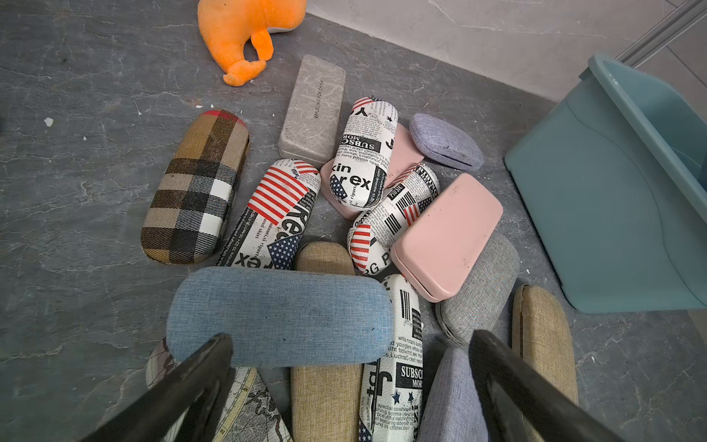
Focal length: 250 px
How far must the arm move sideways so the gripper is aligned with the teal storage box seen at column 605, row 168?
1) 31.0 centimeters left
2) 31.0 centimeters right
2) 31.0 centimeters right

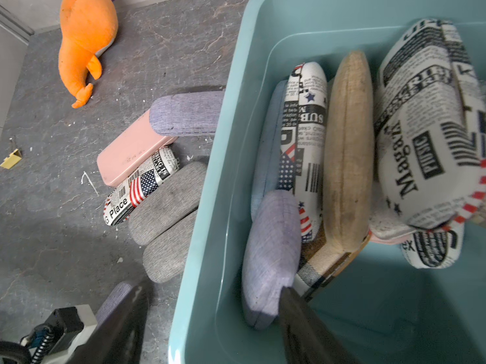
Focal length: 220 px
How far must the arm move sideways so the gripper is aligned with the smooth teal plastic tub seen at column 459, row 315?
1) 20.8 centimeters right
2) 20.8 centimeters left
1) 20.8 centimeters right

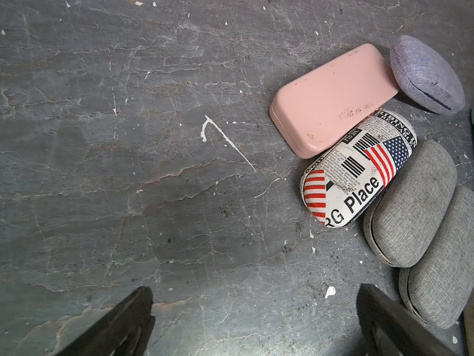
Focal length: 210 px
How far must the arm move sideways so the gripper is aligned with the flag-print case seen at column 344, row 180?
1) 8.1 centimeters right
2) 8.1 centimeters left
1) 8.1 centimeters right

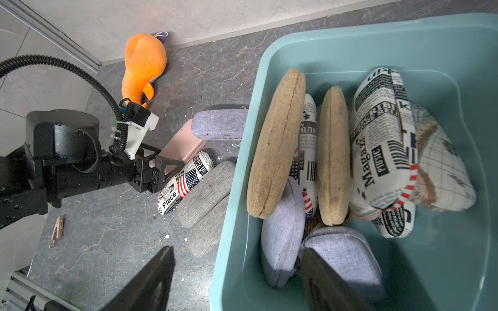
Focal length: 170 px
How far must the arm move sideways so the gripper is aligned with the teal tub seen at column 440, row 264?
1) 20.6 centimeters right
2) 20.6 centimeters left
1) 20.6 centimeters right

